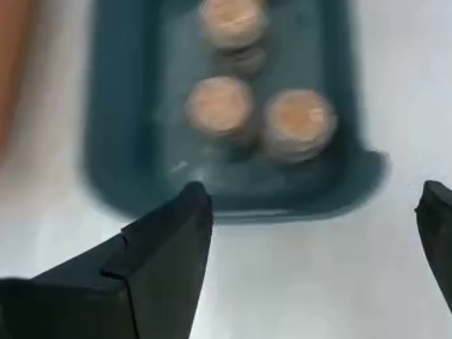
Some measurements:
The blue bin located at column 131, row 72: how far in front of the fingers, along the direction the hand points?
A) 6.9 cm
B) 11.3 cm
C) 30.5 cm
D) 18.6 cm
B)
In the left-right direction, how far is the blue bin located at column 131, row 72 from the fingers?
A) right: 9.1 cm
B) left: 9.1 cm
B)
